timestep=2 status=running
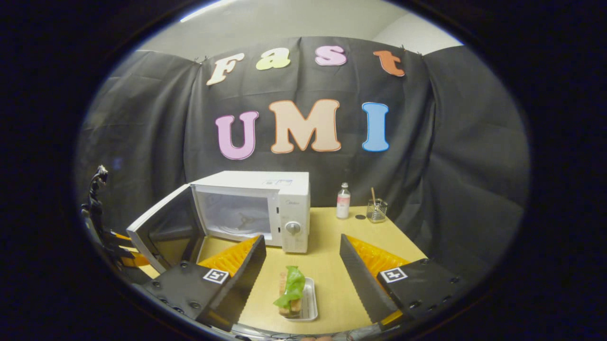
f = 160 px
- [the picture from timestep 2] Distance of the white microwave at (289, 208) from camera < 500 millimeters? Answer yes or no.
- yes
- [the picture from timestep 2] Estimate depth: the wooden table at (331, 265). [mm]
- approximately 346 millimeters
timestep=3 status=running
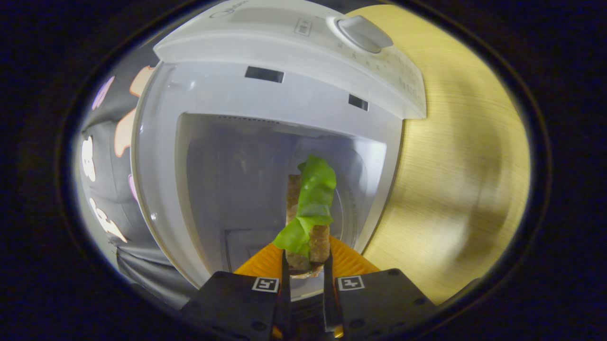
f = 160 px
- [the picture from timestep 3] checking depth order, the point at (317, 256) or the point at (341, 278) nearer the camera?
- the point at (341, 278)
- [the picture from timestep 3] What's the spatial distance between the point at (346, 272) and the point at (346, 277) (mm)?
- approximately 12 millimeters
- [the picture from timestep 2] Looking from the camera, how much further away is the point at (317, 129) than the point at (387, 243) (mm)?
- approximately 279 millimeters
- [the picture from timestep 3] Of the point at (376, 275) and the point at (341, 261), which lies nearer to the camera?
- the point at (376, 275)
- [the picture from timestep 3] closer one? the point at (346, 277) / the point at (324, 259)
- the point at (346, 277)
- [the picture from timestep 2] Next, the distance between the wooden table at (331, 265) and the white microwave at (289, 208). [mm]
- approximately 224 millimeters
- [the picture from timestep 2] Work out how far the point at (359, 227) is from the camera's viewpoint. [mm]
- approximately 549 millimeters
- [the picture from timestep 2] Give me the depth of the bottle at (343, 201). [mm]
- approximately 615 millimeters
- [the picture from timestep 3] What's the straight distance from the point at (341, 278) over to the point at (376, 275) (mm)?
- approximately 20 millimeters
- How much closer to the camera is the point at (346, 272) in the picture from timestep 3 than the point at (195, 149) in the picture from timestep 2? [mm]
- 683 millimeters
